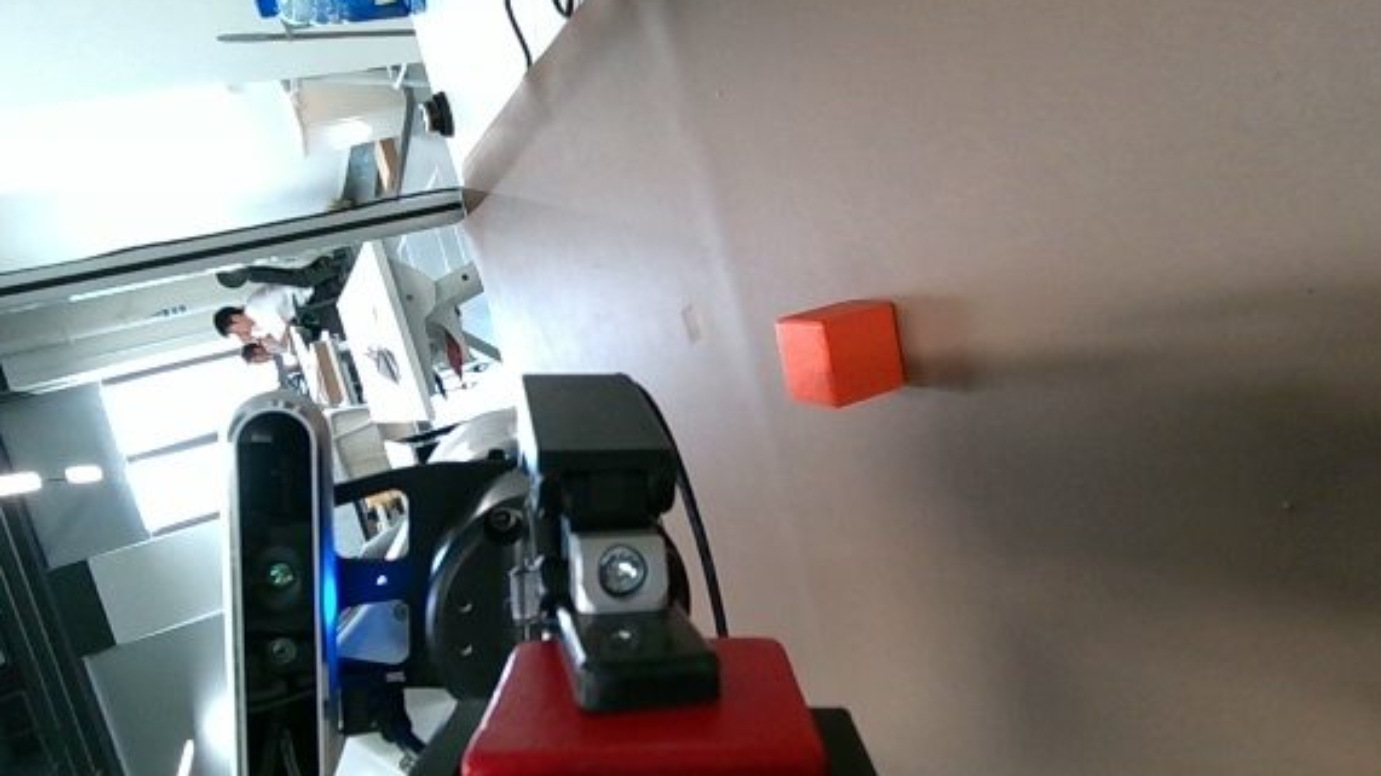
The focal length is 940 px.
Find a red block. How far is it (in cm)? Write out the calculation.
Location: (842, 356)
Edges: (782, 364), (899, 343)
Apparent size = sqrt((899 - 782)^2 + (364 - 343)^2) = 119 px
Actual size: about 7.1 cm
Depth = focal length * actual size / apparent size = 940 * 7.1 / 119 = 56.1 cm
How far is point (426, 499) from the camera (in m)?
0.313
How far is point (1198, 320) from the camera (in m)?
0.349
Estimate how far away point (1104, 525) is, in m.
0.420
